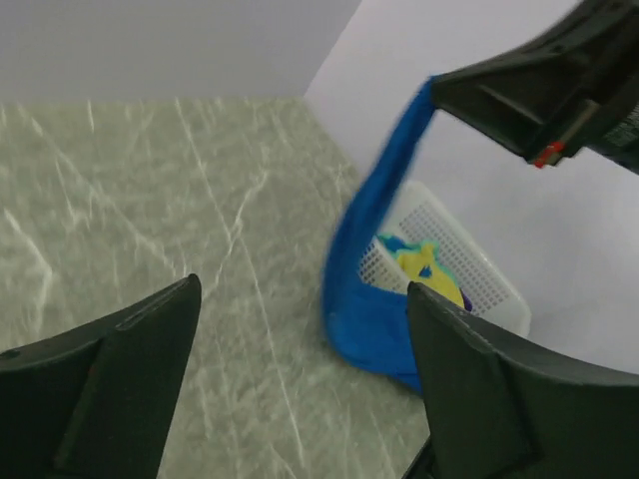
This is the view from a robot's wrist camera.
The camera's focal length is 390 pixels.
What distance is the point at (517, 410) from the camera at, in meters? Just the number.
Answer:
0.067
What distance is the point at (339, 110) from the camera at, in meters? Just the number.
Answer:
0.903
What distance is the point at (635, 363) from the camera at, in meters? Just the number.
Answer:
0.682
What distance is the point at (218, 284) from the camera at, in meters? Just the number.
Answer:
0.533
What distance is the point at (389, 35) from the camera at, in meters? Just the number.
Answer:
0.780
What distance is the point at (147, 458) from the camera at, in meters? Just the number.
Answer:
0.106
